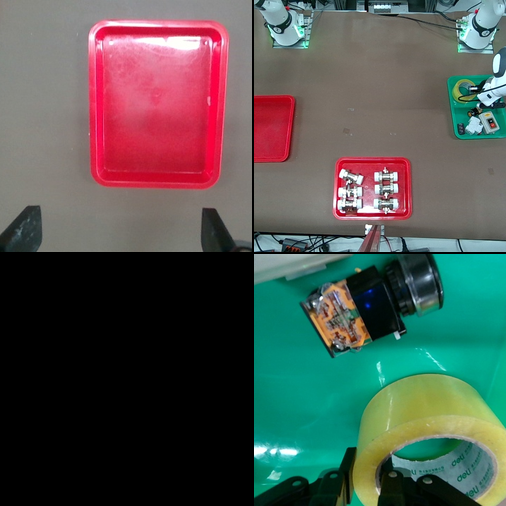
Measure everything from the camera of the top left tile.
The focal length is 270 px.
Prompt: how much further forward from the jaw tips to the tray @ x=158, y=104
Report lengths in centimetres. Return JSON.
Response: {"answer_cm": 40.3}

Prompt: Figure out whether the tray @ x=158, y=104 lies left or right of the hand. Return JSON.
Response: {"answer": "right"}

